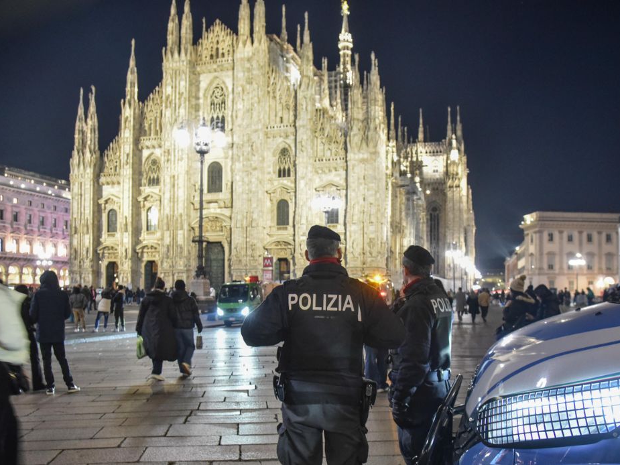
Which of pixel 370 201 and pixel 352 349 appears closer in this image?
pixel 352 349

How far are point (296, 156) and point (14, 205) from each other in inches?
1649

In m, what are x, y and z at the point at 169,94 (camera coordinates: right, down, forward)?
(-10.13, -9.94, 47.29)

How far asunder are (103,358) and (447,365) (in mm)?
10560

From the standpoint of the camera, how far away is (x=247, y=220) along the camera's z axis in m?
45.1

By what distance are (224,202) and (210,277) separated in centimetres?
574

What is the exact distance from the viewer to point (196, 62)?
48.2 metres

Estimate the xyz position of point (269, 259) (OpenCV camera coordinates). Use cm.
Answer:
(-158, 105, 2526)

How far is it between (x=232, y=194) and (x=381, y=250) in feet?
38.8

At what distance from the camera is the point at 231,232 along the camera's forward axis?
151 ft

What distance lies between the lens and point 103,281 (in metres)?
49.8

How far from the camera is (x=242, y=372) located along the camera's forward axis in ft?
35.6

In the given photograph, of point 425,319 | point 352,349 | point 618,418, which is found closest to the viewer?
point 618,418

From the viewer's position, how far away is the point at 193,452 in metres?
5.61

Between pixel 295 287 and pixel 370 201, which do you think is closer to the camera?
pixel 295 287

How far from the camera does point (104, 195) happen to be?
4938 cm

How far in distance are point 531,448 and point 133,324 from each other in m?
25.3

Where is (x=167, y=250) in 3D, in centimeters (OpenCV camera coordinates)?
(-1013, 126, 4663)

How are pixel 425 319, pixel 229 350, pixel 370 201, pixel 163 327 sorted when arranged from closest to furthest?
pixel 425 319 < pixel 163 327 < pixel 229 350 < pixel 370 201

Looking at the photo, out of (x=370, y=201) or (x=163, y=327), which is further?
(x=370, y=201)

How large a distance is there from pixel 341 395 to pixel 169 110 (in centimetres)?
4618

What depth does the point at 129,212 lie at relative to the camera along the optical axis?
158 ft

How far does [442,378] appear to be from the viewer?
14.3 ft
